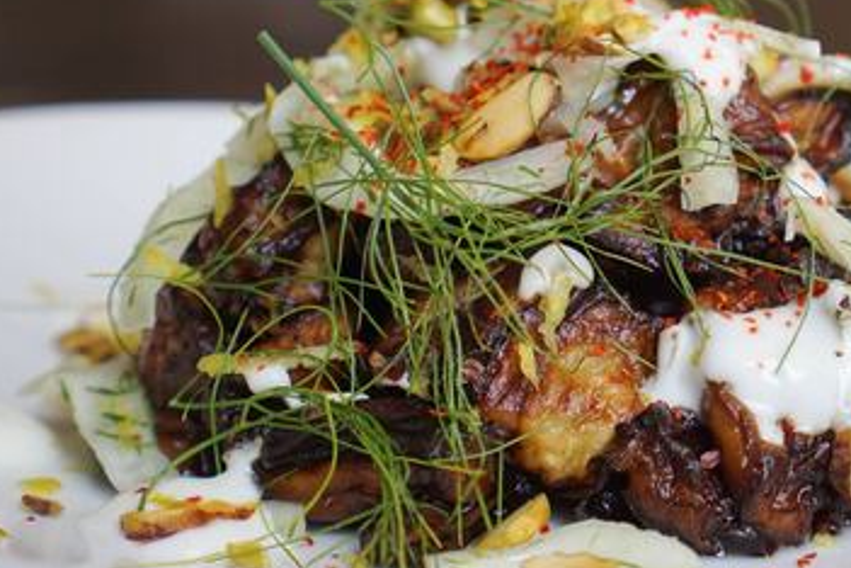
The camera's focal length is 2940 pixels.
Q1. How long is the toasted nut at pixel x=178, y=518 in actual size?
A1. 2.0 cm

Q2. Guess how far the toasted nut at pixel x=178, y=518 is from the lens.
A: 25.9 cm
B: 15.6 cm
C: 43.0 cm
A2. C

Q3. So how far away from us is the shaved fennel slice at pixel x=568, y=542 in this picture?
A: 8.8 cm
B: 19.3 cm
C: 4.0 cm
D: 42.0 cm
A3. D

